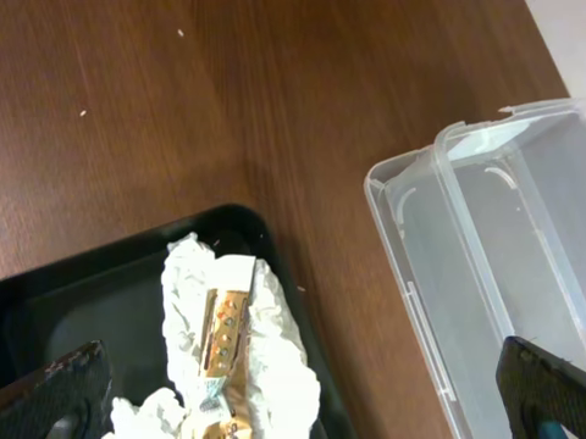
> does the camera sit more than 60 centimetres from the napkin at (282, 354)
no
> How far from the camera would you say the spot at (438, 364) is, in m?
about 0.331 metres
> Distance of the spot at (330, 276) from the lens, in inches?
about 13.0 inches
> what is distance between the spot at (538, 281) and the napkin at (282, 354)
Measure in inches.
about 10.9 inches
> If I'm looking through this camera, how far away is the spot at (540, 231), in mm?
about 398 millimetres
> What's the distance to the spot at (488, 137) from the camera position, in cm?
about 31.7 centimetres
